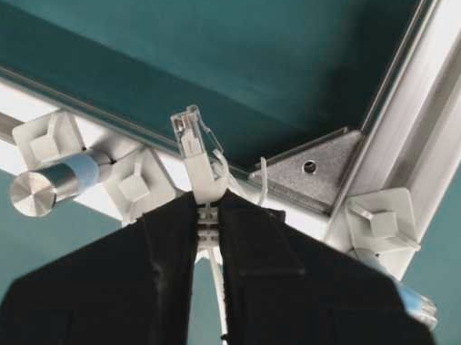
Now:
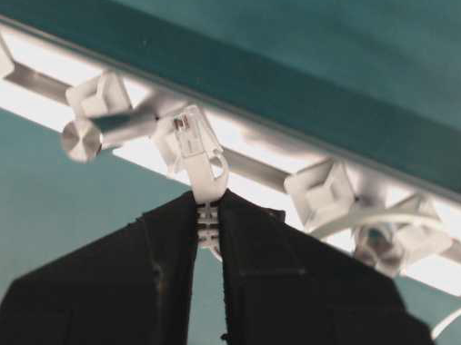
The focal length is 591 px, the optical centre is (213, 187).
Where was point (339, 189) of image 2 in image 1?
[65, 138]
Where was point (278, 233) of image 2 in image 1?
on the gripper
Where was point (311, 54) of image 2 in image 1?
[65, 10]
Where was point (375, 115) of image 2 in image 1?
[129, 73]
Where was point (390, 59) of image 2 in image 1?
[141, 17]
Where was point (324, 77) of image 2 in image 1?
[78, 34]
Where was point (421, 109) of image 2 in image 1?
[171, 68]
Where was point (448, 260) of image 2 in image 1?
hidden
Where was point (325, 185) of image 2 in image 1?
[48, 134]
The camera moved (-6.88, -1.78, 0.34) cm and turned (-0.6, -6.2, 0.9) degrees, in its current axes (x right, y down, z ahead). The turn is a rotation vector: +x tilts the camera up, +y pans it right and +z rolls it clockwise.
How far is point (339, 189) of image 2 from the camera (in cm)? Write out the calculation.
In image 1: (65, 138)
Lens distortion: small
With the camera's turn undone = (65, 138) rotated by (0.6, 6.2, -0.9) degrees = (131, 135)
Shift in x = 131 − 339 = -208 px
Pixels from centre = 131 − 213 = -82 px
Depth = (focal length × move right − pixels from centre × move ahead) ÷ shift = (591 × (-6.88) − (-82) × 0.34) ÷ (-208) = (-4066.08 − (-27.88)) ÷ (-208) = -4038.2 ÷ (-208) = 19.4 cm
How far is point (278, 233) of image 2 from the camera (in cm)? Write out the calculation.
In image 1: it moves with the camera, so can't triangulate
Depth ≈ 11.0 cm
